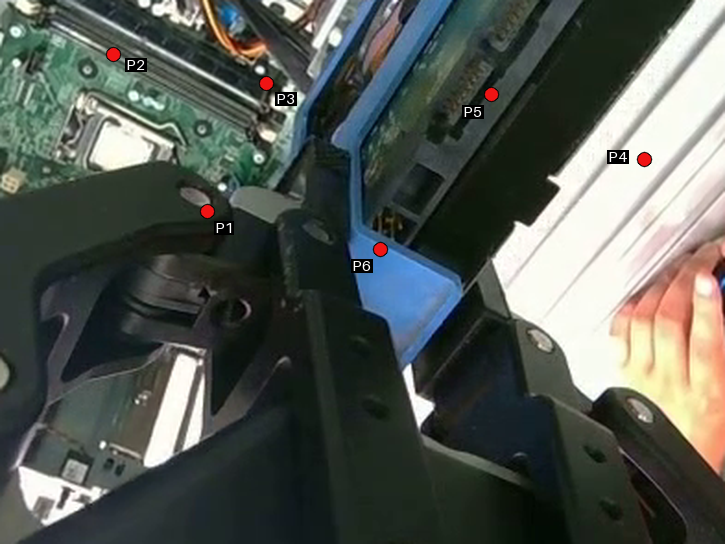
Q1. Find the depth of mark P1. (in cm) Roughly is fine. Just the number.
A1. 11

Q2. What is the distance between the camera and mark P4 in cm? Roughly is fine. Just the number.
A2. 48

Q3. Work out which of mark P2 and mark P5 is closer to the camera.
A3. mark P5

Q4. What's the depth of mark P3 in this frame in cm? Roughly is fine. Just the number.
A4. 43

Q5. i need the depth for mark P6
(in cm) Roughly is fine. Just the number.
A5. 12

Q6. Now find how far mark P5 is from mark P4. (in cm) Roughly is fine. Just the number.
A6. 40

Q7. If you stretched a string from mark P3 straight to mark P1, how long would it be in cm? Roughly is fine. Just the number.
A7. 33

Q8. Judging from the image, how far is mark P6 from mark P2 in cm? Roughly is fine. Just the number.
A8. 35

